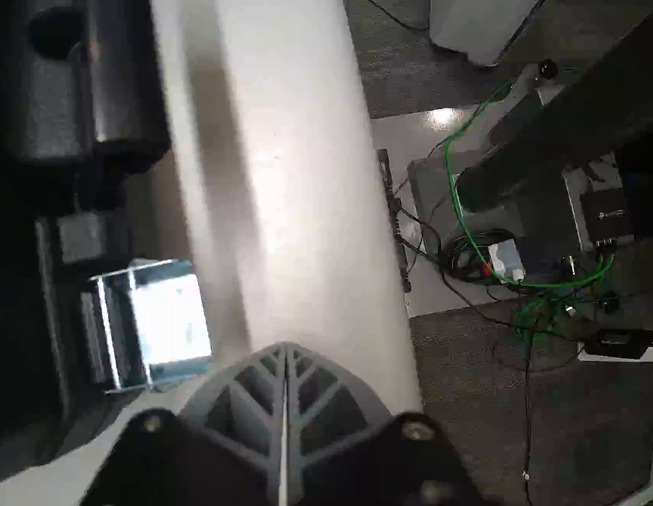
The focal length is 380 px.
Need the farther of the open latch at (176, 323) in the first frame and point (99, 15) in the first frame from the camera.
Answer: the open latch at (176, 323) in the first frame
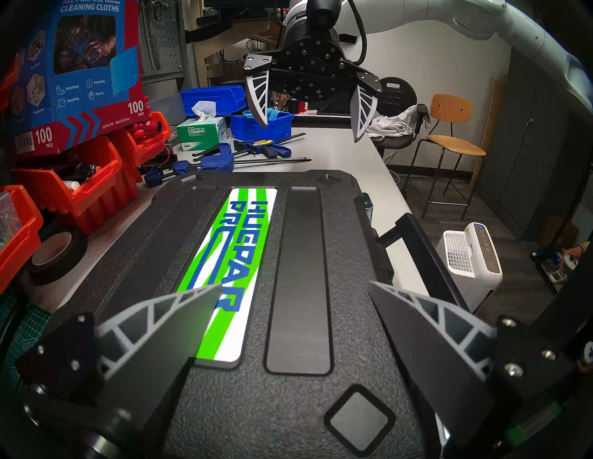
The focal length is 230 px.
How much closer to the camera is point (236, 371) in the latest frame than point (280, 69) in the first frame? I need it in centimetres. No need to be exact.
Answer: 10 centimeters
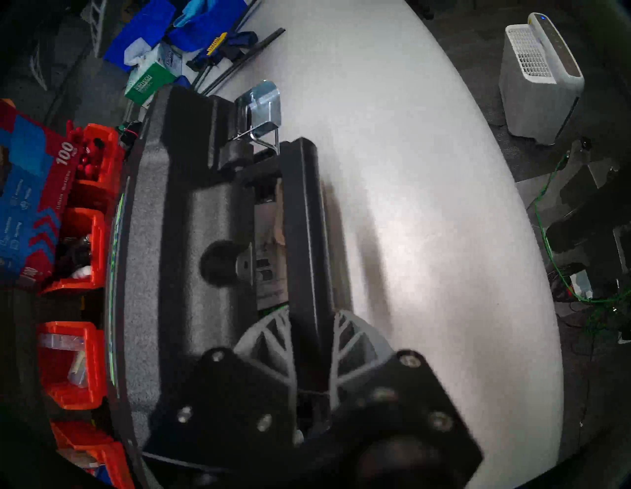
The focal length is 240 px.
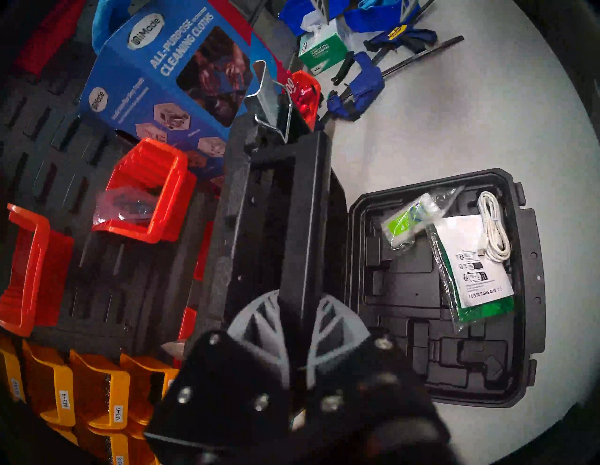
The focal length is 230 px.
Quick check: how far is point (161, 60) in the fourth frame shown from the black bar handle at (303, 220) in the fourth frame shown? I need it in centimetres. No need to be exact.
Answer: 21 centimeters
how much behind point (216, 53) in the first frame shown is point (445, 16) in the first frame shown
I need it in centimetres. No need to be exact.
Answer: 81 centimeters
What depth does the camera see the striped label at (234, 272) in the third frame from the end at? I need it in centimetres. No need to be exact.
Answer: 13 centimeters
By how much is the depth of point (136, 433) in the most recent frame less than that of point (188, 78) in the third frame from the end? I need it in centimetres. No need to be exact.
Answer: 47 centimeters
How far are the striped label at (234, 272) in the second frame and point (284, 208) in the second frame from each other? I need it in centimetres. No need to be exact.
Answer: 7 centimeters
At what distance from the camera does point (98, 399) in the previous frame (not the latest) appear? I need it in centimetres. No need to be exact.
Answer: 21 centimeters
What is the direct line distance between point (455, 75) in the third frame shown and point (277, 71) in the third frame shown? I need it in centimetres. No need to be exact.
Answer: 25 centimeters
